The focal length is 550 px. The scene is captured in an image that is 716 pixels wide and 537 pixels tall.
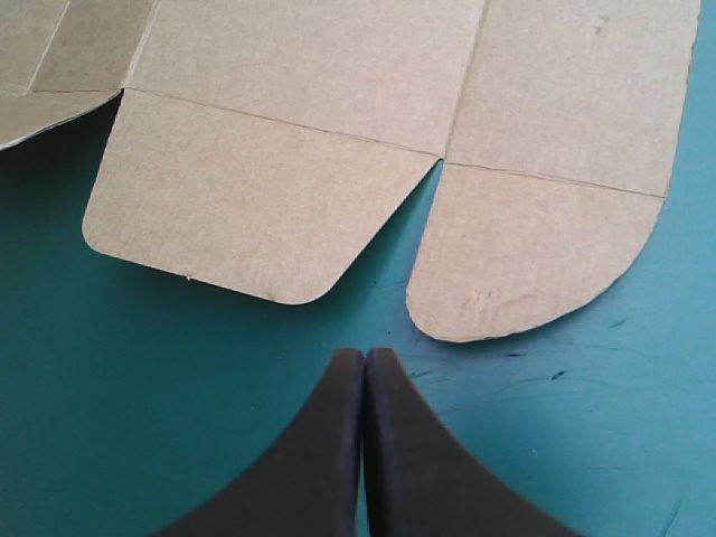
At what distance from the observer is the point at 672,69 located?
255 mm

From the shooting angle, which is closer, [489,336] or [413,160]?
[489,336]

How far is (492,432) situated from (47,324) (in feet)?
0.79

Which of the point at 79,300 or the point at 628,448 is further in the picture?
the point at 79,300

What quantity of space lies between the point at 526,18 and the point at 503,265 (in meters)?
0.13

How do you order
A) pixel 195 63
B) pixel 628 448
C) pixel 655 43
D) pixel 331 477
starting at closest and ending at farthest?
pixel 331 477
pixel 628 448
pixel 655 43
pixel 195 63

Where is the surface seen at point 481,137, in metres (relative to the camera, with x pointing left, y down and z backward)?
(-0.061, -0.052, -0.271)

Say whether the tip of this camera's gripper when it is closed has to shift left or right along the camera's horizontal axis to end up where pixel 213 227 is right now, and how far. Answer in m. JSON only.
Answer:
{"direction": "left", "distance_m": 0.070}

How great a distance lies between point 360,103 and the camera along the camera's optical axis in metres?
0.29

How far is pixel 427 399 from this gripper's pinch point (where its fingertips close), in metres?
0.13

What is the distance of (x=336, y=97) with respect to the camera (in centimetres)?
29.6

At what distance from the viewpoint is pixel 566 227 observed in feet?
0.80

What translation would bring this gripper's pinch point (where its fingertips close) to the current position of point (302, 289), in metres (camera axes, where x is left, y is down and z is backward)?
(0.025, -0.012, -0.121)

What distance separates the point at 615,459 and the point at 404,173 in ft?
0.50

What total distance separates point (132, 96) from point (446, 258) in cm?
19.7

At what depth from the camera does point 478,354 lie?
0.797 ft

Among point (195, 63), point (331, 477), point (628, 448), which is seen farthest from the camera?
point (195, 63)

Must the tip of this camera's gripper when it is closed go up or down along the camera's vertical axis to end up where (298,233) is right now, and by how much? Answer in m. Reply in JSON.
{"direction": "up", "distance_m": 0.037}

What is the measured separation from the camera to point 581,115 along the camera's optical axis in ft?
0.85

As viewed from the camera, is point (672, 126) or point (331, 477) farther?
point (672, 126)

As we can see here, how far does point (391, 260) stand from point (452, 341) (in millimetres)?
48

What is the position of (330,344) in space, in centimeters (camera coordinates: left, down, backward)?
(1.2, 4.8, -26.1)

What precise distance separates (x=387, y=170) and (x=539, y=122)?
76 millimetres

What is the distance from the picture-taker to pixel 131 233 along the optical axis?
10.43 inches

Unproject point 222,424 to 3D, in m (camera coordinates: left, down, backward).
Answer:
(0.064, 0.087, -0.264)

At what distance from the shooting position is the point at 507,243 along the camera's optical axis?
24.9 centimetres

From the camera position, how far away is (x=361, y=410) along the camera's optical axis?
0.326 feet
